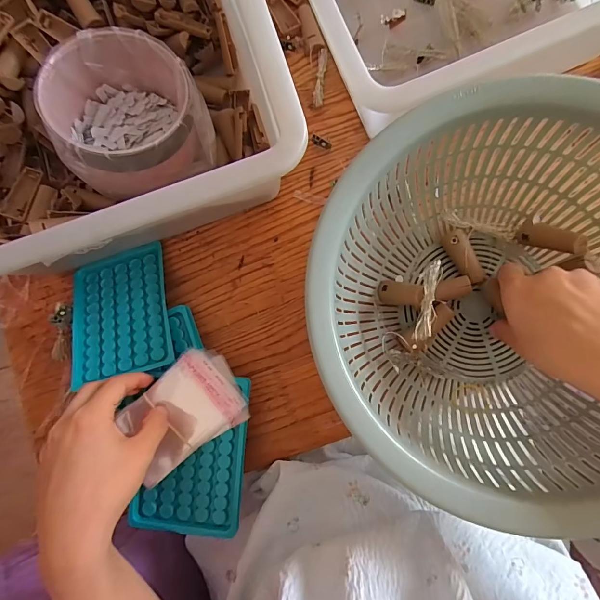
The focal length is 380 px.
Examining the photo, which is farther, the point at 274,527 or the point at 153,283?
the point at 153,283

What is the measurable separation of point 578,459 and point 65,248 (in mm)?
392

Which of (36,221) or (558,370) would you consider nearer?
(558,370)

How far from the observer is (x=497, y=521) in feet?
0.77

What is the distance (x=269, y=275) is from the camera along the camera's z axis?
379mm

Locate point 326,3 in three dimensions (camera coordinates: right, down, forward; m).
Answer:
(0.019, -0.214, 0.275)

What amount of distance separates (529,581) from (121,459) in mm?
318

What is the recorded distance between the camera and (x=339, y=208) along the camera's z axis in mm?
257

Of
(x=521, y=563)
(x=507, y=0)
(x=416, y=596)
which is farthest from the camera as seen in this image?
(x=507, y=0)

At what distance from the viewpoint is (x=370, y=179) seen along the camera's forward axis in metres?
0.26

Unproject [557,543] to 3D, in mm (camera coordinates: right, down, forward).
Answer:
(220, 208, 326)

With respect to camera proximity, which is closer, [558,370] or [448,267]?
[558,370]

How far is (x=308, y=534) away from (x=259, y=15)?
0.42 m

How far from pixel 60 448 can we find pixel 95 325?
0.435 feet

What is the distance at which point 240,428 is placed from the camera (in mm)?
327

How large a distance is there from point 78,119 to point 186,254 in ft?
0.49

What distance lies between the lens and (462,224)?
0.33m

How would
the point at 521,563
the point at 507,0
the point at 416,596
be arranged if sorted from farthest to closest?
1. the point at 507,0
2. the point at 521,563
3. the point at 416,596

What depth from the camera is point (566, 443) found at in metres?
0.29

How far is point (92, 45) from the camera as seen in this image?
30.8cm

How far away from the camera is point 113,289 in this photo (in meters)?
0.37

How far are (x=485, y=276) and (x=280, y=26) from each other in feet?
1.05

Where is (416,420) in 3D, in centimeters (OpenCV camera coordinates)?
(9.2, 9.5, 30.0)
